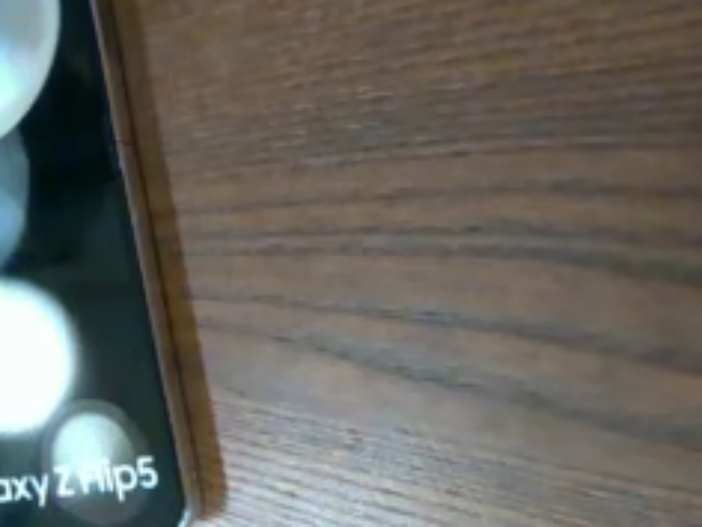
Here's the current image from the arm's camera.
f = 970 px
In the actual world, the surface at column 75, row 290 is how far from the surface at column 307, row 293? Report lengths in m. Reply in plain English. Straight-line distance, the surface at column 75, row 290 to the surface at column 307, row 293: 0.062 m.
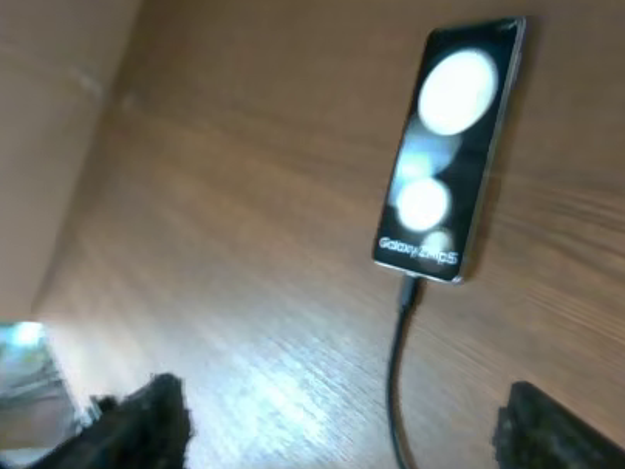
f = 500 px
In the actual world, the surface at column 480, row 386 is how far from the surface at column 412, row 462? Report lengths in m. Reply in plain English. Straight-line distance, the surface at column 480, row 386 to the surface at column 412, row 462: 0.063 m.
